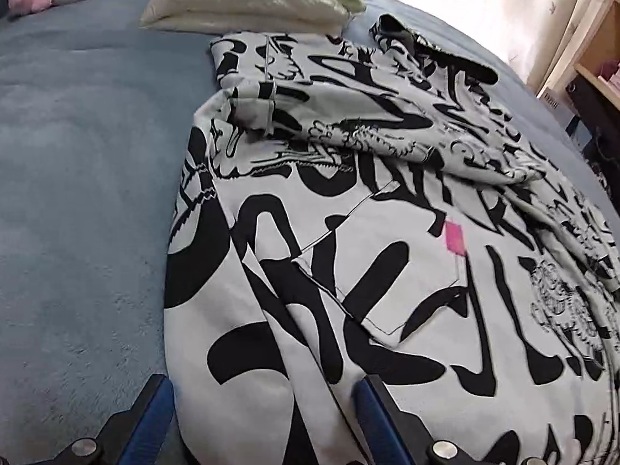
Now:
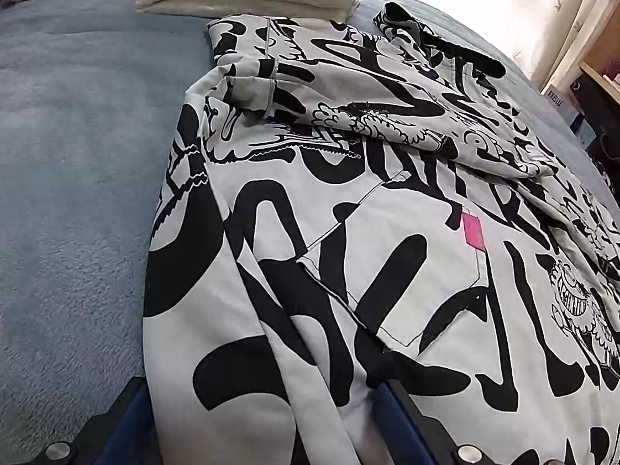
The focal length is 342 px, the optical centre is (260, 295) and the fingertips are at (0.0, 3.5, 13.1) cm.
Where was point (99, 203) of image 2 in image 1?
[119, 213]
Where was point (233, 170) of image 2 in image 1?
[237, 185]
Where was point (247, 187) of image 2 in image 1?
[249, 200]
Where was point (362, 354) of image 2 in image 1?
[350, 339]
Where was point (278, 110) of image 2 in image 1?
[276, 128]
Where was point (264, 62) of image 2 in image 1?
[264, 84]
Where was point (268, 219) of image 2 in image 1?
[267, 227]
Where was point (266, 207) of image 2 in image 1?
[265, 217]
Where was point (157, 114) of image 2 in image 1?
[169, 131]
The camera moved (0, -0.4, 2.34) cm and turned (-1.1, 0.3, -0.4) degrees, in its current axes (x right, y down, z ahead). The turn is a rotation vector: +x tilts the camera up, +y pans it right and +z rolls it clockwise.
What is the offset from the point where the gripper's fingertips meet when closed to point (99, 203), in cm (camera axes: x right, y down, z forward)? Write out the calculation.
Match in image 1: (119, 213)
Lens distortion: too large to triangulate
Depth by eye ≈ 14.7 cm
Right of the camera ≈ -7.8 cm
Down from the camera ≈ -4.4 cm
From the fingertips = (right, down, depth) - fingertips = (-7.8, -4.4, 14.7) - (0.0, 3.5, 13.1) = (-7.8, -7.9, 1.6) cm
Is that point where the fingertips would close? no
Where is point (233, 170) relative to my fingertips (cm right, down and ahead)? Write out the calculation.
Match in image 1: (237, 185)
Lens distortion: small
Without the rotation = (237, 185) rotated by (1.1, -0.3, 0.4) degrees = (236, 178)
Parallax in y = 178 - 170 = 8 px, too small to triangulate
Depth by eye ≈ 16.7 cm
Right of the camera ≈ -1.4 cm
Down from the camera ≈ -6.4 cm
From the fingertips = (right, down, depth) - fingertips = (-1.4, -6.4, 16.7) - (0.0, 3.5, 13.1) = (-1.4, -9.9, 3.6) cm
Is that point where the fingertips would close? no
